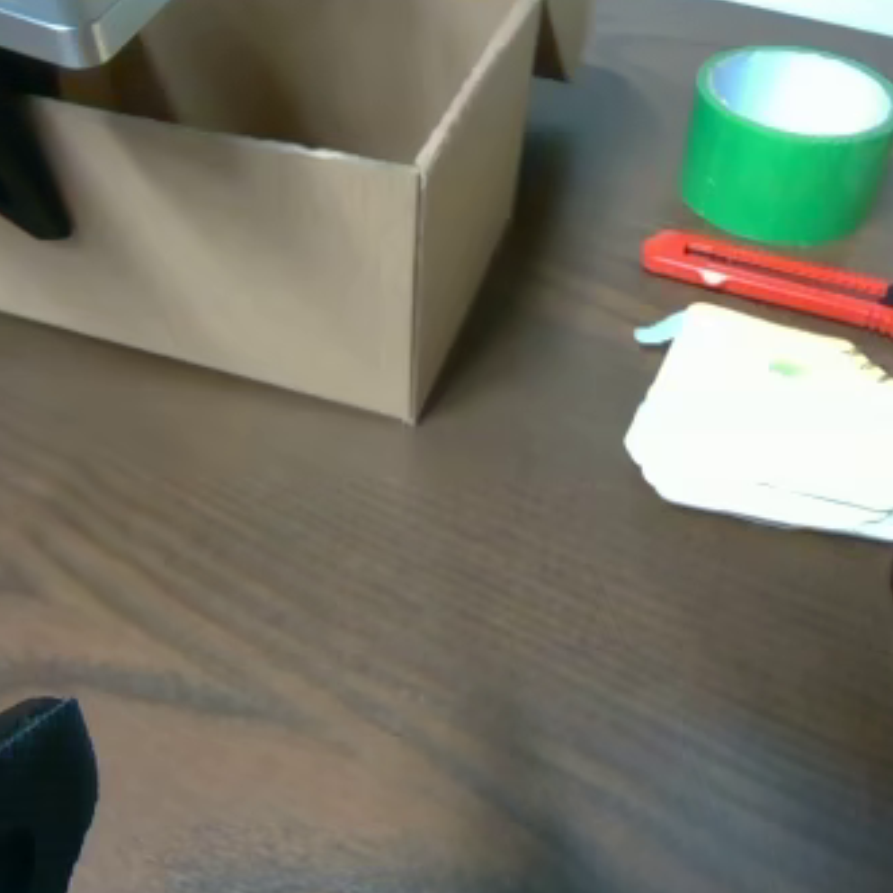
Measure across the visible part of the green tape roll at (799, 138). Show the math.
True size: about 7.9 cm
Edges: (692, 131), (884, 161)
Size in the image = sqrt((884 - 692)^2 + (161 - 131)^2) = 194 px
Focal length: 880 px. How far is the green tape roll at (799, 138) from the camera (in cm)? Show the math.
Distance from the camera = focal length * true size / size in the image = 880 * 7.9 / 194 = 35.8 cm
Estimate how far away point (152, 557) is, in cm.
26.1
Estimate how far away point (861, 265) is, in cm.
37.0
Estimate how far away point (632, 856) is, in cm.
20.8
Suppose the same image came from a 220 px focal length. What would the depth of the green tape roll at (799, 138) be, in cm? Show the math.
Distance from the camera = focal length * true size / size in the image = 220 * 7.9 / 194 = 9.0 cm
